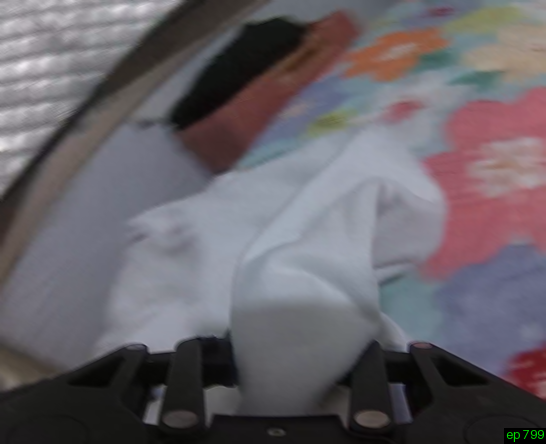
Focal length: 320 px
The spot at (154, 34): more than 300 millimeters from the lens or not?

Yep.

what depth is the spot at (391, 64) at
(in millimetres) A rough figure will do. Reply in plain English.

I'd estimate 379 millimeters.

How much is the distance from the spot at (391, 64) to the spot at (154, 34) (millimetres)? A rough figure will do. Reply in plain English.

Around 556 millimeters.

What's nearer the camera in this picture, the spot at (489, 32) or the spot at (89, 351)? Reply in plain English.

The spot at (489, 32) is nearer the lens.

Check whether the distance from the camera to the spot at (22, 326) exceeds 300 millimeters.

Yep.

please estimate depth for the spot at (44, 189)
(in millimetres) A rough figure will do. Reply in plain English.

Roughly 623 millimeters from the viewpoint.

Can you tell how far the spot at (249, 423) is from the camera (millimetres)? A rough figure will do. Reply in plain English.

The camera is 55 millimeters from the spot at (249, 423).

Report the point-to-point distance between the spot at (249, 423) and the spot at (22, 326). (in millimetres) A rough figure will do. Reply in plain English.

Close to 875 millimeters.

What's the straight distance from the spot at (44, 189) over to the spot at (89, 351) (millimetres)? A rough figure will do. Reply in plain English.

Looks like 440 millimeters.

